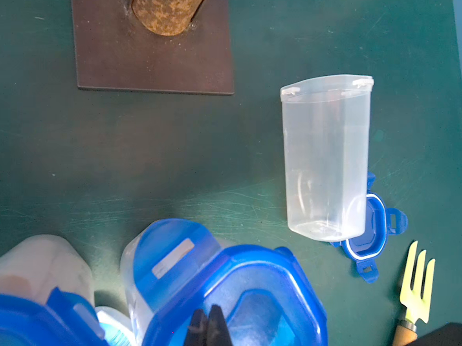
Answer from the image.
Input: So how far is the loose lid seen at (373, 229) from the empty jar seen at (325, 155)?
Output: 18.7 cm or so.
